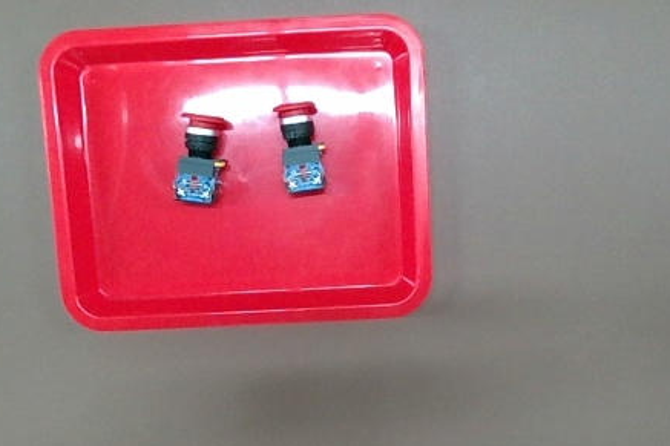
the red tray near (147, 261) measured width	0.329 m
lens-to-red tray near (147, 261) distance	0.556 m
